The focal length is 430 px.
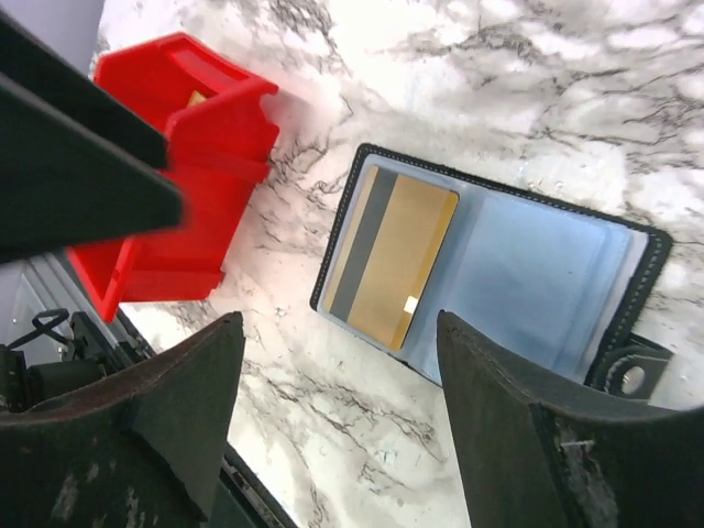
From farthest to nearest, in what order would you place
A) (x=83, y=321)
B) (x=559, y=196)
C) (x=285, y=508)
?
(x=83, y=321), (x=285, y=508), (x=559, y=196)

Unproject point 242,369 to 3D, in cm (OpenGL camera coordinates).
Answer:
(-8.2, -7.4, -31.4)

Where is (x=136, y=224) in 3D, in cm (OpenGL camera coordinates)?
(-6.7, 1.3, -13.0)

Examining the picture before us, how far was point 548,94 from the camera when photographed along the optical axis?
19.4 cm

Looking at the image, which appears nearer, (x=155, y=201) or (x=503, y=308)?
(x=155, y=201)

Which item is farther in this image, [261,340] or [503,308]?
[261,340]

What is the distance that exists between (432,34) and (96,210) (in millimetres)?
192

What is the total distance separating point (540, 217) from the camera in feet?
0.61

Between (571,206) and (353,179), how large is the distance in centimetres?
11.8

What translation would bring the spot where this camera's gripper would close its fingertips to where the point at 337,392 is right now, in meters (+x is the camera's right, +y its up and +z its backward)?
(-0.005, -0.056, -0.113)

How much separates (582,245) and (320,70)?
0.639ft

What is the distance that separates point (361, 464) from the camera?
24.9 centimetres

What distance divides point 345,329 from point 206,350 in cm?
13.6

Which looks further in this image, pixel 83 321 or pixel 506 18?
pixel 83 321

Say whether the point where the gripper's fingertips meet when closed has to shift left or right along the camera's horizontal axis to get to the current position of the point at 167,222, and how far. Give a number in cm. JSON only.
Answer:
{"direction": "left", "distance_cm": 5.3}

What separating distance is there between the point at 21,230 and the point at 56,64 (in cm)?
7.2

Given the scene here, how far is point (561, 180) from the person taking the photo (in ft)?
0.62

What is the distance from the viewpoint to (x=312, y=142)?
0.28 m

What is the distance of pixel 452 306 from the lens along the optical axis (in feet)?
0.68

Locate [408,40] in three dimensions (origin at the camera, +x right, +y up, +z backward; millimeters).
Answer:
(30, 127, -239)

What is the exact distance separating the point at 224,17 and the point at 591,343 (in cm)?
34.9

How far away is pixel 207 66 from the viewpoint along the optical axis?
29.4 cm

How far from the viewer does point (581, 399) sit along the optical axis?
0.07 metres

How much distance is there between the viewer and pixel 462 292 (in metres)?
0.20

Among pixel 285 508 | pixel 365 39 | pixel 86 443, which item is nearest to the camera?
pixel 86 443

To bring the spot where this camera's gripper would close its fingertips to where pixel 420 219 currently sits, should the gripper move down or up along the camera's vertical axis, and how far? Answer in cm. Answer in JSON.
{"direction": "up", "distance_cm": 4.3}

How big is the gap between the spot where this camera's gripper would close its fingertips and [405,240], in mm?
84
